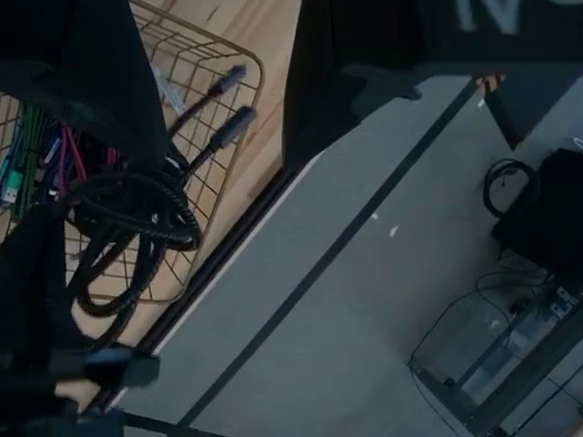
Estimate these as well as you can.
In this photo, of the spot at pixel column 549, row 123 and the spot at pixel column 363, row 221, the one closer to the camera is the spot at pixel column 363, row 221.
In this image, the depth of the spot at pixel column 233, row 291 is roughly one hundred seventy-three centimetres.
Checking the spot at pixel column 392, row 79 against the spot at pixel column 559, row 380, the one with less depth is the spot at pixel column 392, row 79.
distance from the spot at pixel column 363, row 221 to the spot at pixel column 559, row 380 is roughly two hundred thirteen centimetres
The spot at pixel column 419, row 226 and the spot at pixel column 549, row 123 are eighty-nine centimetres apart.
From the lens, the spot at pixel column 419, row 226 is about two hundred eight centimetres away.
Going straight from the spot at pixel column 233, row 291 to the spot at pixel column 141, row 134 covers one hundred seventy centimetres.
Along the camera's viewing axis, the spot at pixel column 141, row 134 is eight centimetres out.
